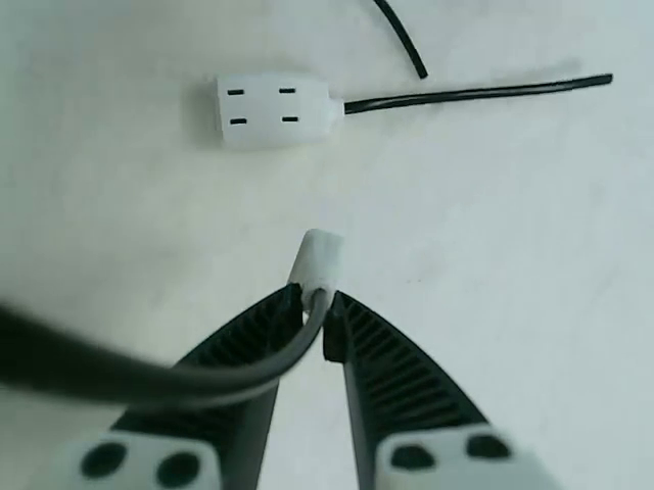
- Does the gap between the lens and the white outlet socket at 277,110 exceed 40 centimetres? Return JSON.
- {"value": false}
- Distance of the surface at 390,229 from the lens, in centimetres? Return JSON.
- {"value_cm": 23.1}
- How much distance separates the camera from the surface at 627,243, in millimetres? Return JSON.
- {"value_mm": 254}
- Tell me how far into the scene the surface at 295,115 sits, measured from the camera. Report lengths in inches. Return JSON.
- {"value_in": 8.6}
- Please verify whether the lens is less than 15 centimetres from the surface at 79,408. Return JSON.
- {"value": false}
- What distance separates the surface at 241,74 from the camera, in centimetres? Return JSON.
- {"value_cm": 21.4}
